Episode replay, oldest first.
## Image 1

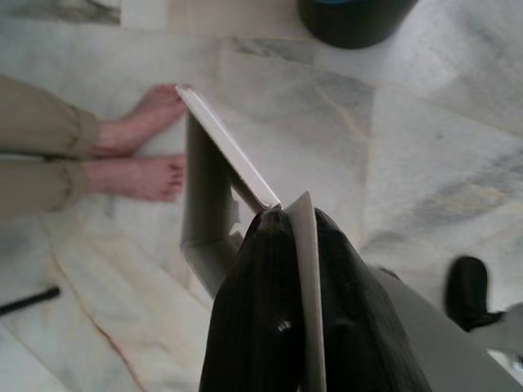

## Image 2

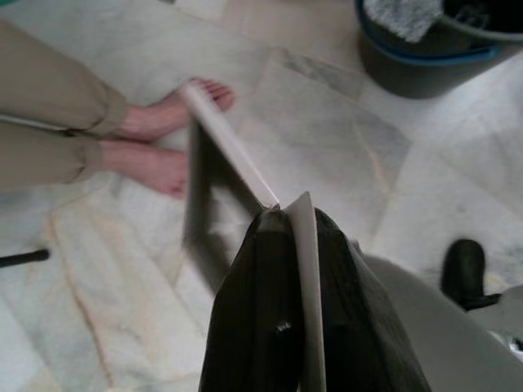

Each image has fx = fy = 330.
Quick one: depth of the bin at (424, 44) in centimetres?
41.2 centimeters
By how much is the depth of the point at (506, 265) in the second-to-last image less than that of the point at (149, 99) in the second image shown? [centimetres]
10.1 centimeters
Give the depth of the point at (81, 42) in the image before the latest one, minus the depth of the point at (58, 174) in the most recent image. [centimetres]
26.4 centimeters
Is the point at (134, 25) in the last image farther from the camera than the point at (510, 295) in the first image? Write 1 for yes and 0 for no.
1
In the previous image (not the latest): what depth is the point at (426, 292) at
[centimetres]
64.0 centimeters
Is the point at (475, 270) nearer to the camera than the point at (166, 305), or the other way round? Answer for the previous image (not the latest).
The point at (475, 270)
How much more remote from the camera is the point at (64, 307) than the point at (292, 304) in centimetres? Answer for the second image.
67.2 centimeters
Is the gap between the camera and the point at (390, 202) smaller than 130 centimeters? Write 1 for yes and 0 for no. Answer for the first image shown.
1
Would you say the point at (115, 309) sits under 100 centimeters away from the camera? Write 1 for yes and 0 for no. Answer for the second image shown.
1
